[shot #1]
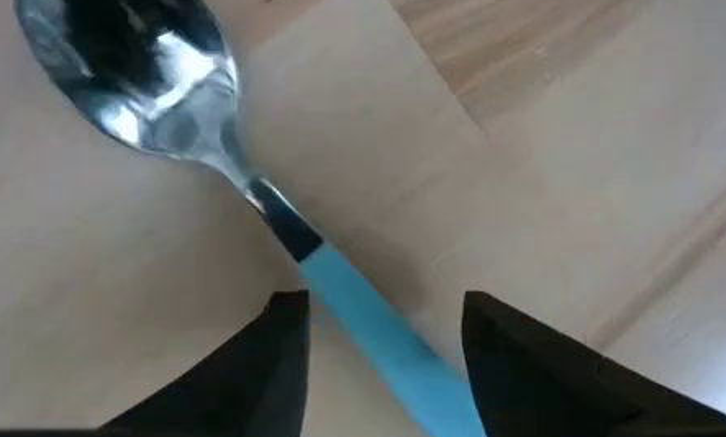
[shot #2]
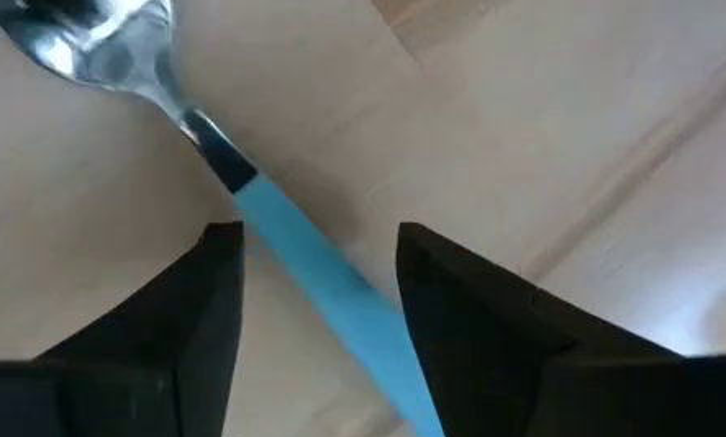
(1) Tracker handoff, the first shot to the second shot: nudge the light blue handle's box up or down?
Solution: Up.
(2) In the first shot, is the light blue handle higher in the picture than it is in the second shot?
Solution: No.
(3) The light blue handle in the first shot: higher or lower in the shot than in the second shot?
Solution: Lower.
